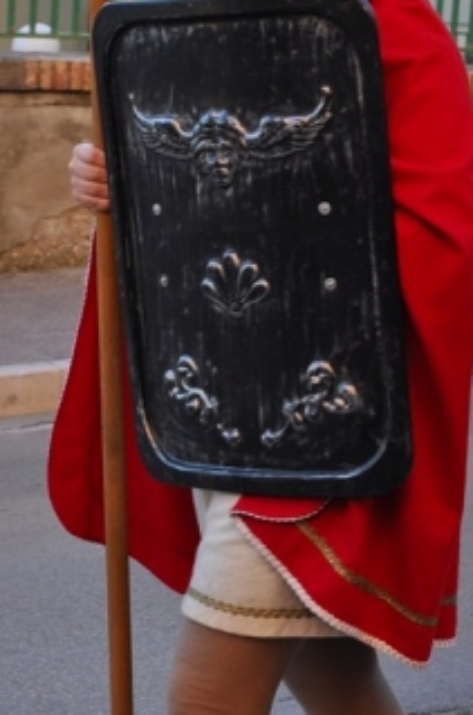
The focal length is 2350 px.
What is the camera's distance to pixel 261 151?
3205mm

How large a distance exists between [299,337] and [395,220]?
21cm

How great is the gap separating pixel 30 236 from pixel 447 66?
8757 mm

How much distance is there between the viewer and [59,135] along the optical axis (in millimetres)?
11907

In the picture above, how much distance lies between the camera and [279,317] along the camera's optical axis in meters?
3.27

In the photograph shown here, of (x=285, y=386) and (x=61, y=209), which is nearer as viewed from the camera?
(x=285, y=386)

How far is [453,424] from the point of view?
3.32 m

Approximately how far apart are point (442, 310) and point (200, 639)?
22.8 inches

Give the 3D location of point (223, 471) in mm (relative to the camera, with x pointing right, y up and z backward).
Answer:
(-19, -162, -3346)

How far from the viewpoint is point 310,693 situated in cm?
356

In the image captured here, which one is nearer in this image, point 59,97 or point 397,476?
point 397,476

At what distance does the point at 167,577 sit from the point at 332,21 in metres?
1.00

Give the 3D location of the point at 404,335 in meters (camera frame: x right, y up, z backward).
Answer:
(0.23, 0.03, -3.27)

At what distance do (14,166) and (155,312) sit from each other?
849cm

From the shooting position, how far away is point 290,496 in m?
3.28

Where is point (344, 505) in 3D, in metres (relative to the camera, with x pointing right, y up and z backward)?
(0.15, -0.21, -3.30)

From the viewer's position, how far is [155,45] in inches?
129

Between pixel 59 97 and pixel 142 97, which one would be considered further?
pixel 59 97

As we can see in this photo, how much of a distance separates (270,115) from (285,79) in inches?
2.3

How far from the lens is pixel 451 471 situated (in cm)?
334

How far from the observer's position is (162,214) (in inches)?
133
